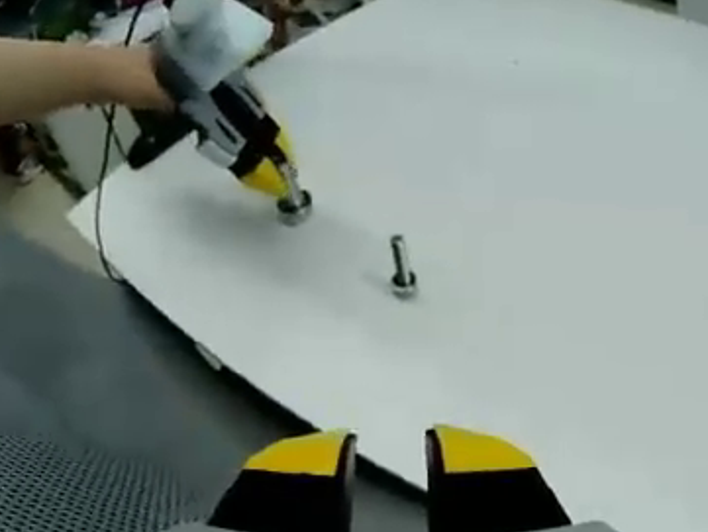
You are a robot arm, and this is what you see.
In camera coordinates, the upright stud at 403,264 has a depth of 31.5 cm.
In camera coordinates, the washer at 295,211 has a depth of 40.2 cm.
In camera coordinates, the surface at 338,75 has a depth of 63.5 cm.
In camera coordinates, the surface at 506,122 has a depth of 46.0 cm.
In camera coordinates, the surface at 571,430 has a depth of 22.7 cm.
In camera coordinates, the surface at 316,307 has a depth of 33.8 cm.
